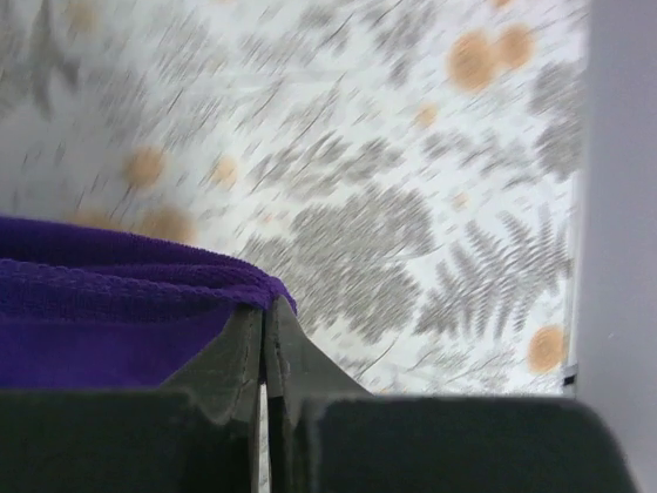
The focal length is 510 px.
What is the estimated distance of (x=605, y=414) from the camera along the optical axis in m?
0.51

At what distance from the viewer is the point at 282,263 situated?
1.021 feet

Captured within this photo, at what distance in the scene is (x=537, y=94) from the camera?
39.3 centimetres

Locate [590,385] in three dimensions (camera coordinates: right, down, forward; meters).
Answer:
(0.234, 0.126, 0.488)

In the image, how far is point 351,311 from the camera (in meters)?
0.34

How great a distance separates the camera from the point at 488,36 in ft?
1.19

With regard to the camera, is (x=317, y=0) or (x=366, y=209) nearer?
(x=317, y=0)

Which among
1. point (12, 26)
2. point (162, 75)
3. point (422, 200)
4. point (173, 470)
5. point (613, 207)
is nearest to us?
point (173, 470)

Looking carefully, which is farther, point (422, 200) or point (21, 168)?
point (422, 200)

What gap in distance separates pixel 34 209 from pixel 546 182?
1.174 ft

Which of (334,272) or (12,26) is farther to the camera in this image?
(334,272)

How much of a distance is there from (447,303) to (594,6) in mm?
252

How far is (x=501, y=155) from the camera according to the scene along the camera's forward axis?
1.262 feet

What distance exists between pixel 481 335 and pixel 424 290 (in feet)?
0.23

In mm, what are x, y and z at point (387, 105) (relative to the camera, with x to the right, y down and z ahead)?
(37, -90, 331)

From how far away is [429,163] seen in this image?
35.5 cm

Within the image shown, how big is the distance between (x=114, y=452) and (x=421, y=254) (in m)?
0.34

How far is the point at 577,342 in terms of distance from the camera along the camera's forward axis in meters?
0.47

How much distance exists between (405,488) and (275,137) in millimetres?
279

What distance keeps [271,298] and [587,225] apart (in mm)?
379

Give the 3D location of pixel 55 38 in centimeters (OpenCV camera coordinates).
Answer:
(-13.4, -10.2, 23.4)

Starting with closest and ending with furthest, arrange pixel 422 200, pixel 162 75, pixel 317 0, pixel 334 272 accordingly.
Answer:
pixel 162 75 < pixel 317 0 < pixel 334 272 < pixel 422 200

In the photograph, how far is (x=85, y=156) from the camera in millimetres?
248
